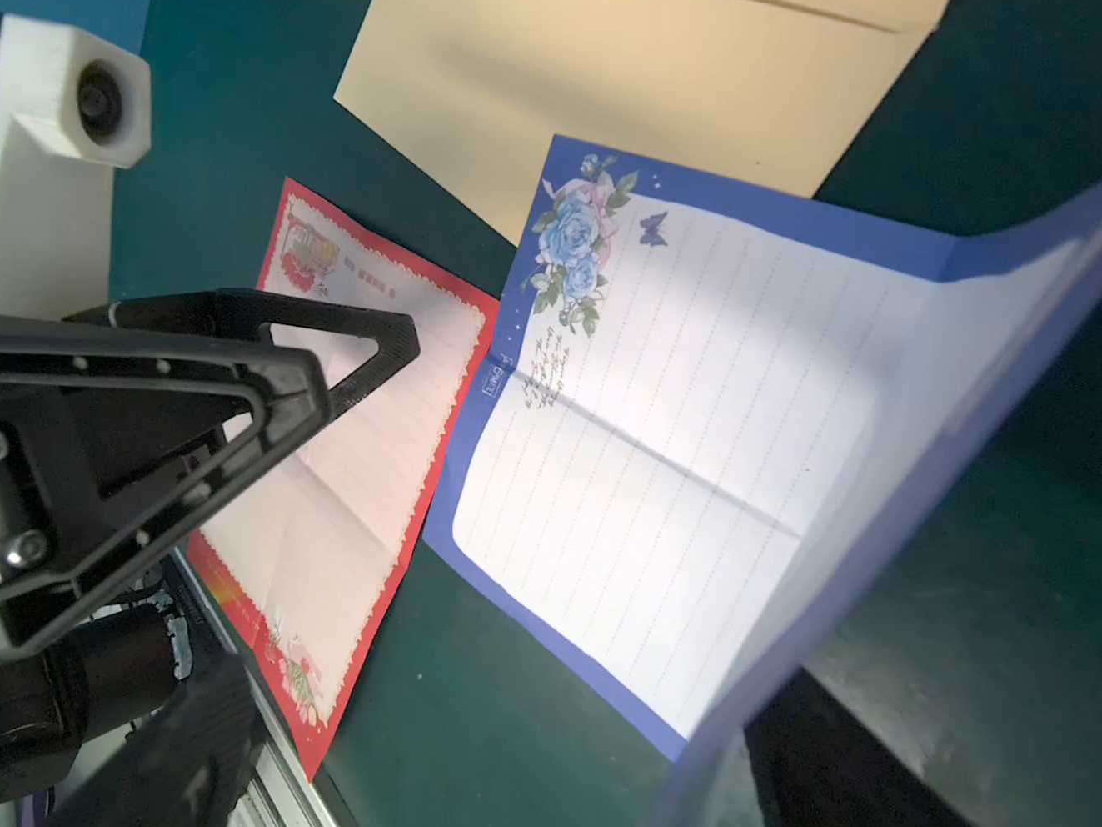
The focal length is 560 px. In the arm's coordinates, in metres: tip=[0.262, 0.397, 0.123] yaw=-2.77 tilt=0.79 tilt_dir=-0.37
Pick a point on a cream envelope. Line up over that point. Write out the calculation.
Cream envelope: pixel (705, 34)
Where the gripper would land: (682, 546)
Gap right in the picture ≈ 0.010 m
Gap up in the picture ≈ 0.151 m
Picture right, in the arm's axes = (cos(yaw), sin(yaw)) = (cos(-2.77), sin(-2.77)) = (-0.932, -0.363)
Picture up, in the arm's axes = (-sin(yaw), cos(yaw)) = (0.363, -0.932)
Move = gap right · picture right + gap up · picture up = 0.010 · (-0.932, -0.363) + 0.151 · (0.363, -0.932) = (0.045, -0.144) m
Target = tip + move = (0.262, 0.397) + (0.045, -0.144) = (0.307, 0.253) m
Distance to move = √(0.045² + (-0.144)²) = 0.151 m
Already lined up (within 0.02 m)? 0.151 ≥ 0.02, so no
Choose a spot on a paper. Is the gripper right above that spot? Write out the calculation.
Paper: pixel (301, 555)
Where the gripper would land: (682, 546)
Gap right in the picture ≈ -0.201 m
Gap up in the picture ≈ -0.037 m
Picture right, in the arm's axes = (cos(yaw), sin(yaw)) = (cos(-2.77), sin(-2.77)) = (-0.932, -0.363)
Picture up, in the arm's axes = (-sin(yaw), cos(yaw)) = (0.363, -0.932)
Move = gap right · picture right + gap up · picture up = -0.201 · (-0.932, -0.363) + (-0.037) · (0.363, -0.932) = (0.174, 0.107) m
Target = tip + move = (0.262, 0.397) + (0.174, 0.107) = (0.436, 0.504) m
Distance to move = √(0.174² + 0.107²) = 0.204 m
Lined up (within 0.02 m)? 0.204 ≥ 0.02, so no
